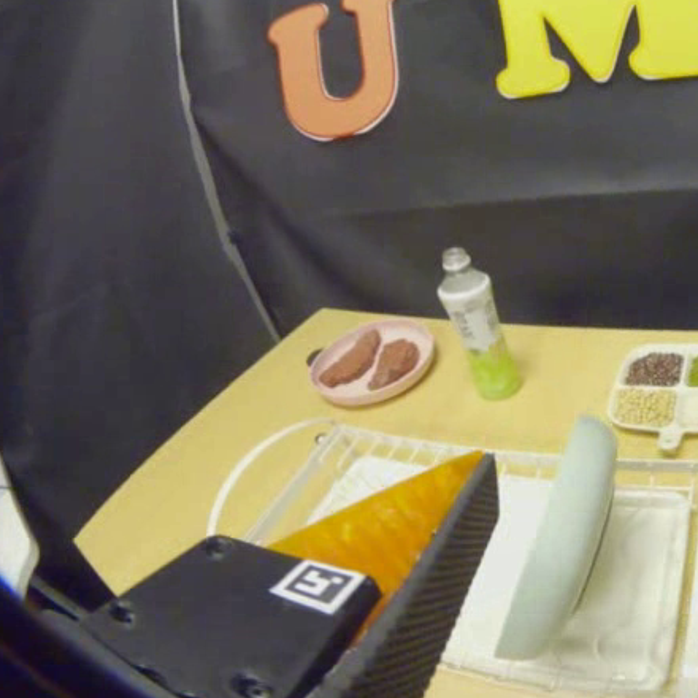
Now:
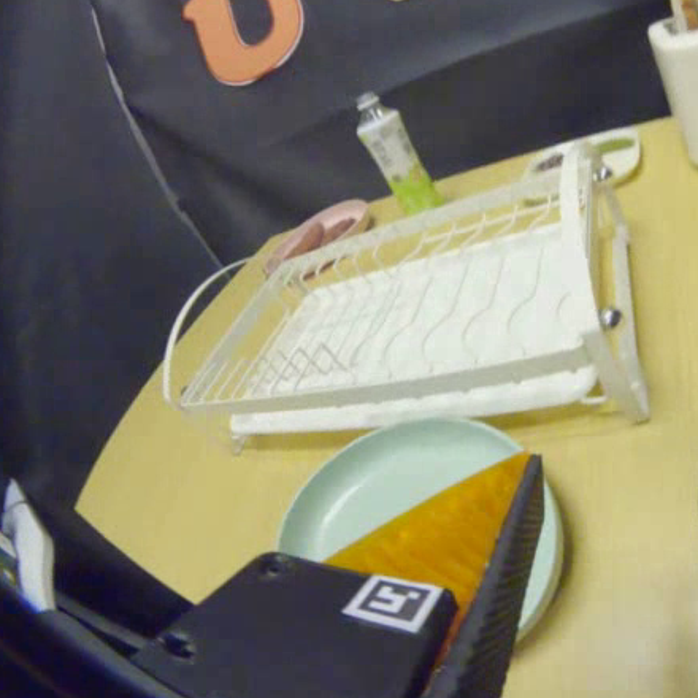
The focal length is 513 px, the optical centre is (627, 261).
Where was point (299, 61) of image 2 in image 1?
[384, 134]
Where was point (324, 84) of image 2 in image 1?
[408, 170]
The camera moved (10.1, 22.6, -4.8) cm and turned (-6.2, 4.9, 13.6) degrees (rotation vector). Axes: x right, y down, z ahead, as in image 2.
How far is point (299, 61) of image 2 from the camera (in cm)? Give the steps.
Same point in image 1: (384, 134)
Lens distortion: too large to triangulate
Estimated depth ≈ 73.8 cm
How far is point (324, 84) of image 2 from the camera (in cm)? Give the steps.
Same point in image 1: (408, 170)
Lens distortion: too large to triangulate
Estimated depth ≈ 77.1 cm
